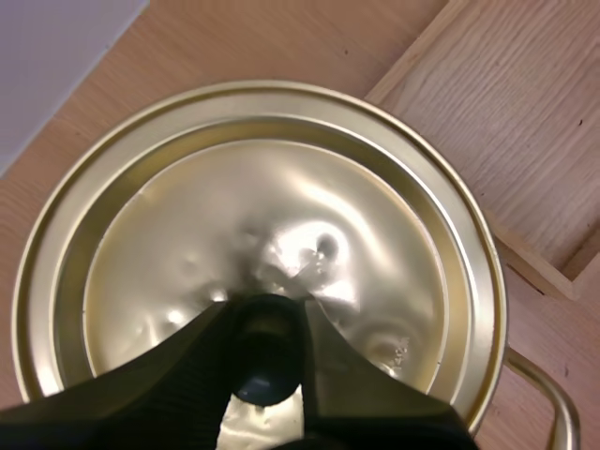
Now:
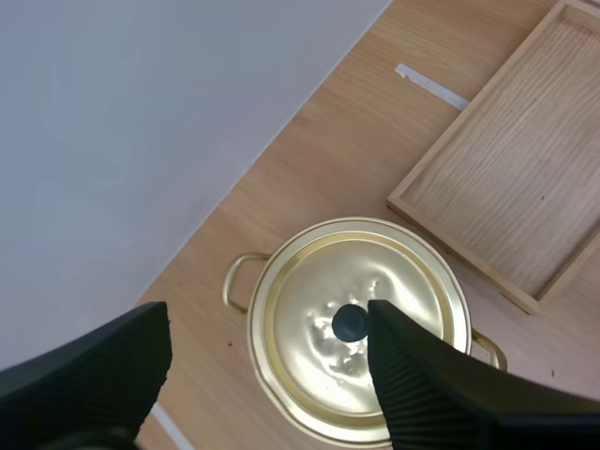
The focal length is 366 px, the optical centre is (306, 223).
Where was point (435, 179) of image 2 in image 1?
[427, 84]
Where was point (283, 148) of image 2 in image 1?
[169, 15]
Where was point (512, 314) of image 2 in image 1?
[521, 294]
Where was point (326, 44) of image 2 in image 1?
out of view
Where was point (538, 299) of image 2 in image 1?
[571, 278]
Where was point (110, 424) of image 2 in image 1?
on the gripper
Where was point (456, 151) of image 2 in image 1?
[461, 39]
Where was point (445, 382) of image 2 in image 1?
on the gripper
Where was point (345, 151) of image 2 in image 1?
[279, 28]
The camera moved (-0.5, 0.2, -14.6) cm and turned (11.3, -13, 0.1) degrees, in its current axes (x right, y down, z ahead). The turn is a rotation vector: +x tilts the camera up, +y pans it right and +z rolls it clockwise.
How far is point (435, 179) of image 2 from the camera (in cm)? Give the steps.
Same point in image 1: (427, 84)
Lens distortion: small
Without the rotation = (427, 84) rotated by (-11.3, 13, -0.1) degrees = (518, 152)
Disparity in x = 518 − 435 = 83 px
Pixels from centre = 518 − 306 = 212 px
Depth = (focal length × move right − pixels from centre × move ahead) / disparity = (366 × (-0.5) − 212 × (-14.6)) / 83 = (-183 − (-3095.2)) / 83 = 2912.2 / 83 = 35.1 cm
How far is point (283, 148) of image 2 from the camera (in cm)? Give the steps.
Same point in image 1: (169, 15)
Lens distortion: small
Without the rotation = (169, 15) rotated by (-11.3, 13, -0.1) degrees = (265, 110)
Disparity in y = 110 − 148 = -38 px
Pixels from centre = 110 − 223 = -113 px
Depth = (focal length × move down − pixels from centre × move ahead) / disparity = (366 × 0.2 − (-113) × (-14.6)) / (-38) = (73.2 − 1649.8) / (-38) = -1576.6 / (-38) = 41.5 cm
